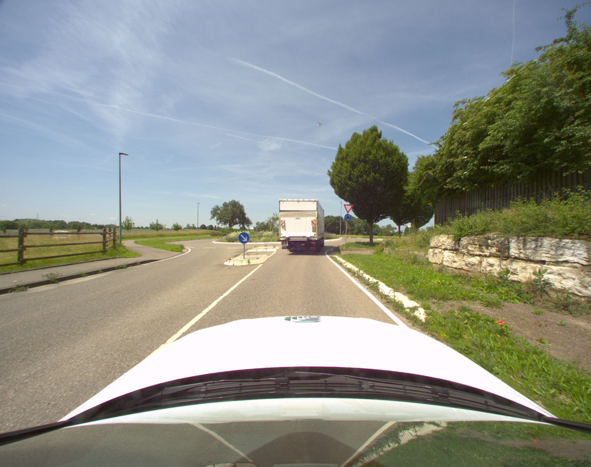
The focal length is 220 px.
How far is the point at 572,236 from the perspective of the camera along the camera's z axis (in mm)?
4034

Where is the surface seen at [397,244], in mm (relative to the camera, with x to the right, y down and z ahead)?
(5069, 622, 11413)

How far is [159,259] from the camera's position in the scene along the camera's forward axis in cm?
1305

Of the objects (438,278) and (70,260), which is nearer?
(438,278)

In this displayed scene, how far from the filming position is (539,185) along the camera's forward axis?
6.39m

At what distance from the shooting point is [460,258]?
6648mm

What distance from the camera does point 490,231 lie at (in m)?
5.64

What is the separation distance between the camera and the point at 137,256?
13848 millimetres

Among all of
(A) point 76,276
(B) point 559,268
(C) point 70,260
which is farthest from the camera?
(C) point 70,260

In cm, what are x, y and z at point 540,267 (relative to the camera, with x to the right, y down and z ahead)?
(485, 71, 446)

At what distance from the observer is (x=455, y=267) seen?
685 centimetres

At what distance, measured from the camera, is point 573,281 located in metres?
3.89

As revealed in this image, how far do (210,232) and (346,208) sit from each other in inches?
2288

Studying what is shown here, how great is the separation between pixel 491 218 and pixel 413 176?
488cm

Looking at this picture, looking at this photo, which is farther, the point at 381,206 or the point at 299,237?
the point at 381,206

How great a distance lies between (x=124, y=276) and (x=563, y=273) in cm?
1213

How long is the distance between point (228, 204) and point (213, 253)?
66.1 metres

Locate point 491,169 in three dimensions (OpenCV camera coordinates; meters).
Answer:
(6.07, -1.96, 6.99)

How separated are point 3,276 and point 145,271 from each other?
3.71m

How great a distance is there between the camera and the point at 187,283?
270 inches

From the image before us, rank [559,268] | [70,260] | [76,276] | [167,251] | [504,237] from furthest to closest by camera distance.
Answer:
1. [167,251]
2. [70,260]
3. [76,276]
4. [504,237]
5. [559,268]

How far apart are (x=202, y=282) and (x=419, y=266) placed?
748 centimetres

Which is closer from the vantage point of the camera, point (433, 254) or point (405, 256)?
point (433, 254)
